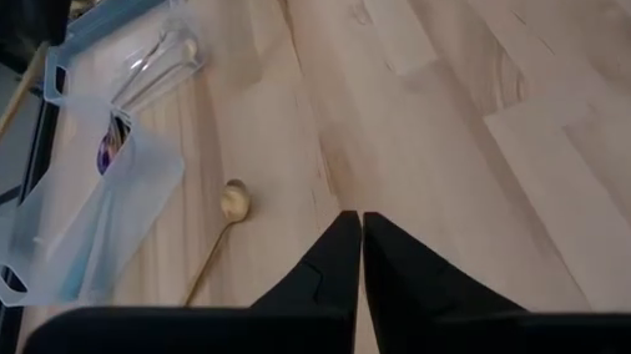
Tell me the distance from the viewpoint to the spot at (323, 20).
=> about 463 mm
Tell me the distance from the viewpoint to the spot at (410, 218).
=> about 321 mm
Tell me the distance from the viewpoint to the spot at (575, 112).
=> about 301 mm
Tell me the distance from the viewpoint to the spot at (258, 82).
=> about 464 mm
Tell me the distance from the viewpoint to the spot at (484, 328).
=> about 46 mm
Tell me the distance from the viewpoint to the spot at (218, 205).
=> about 411 mm
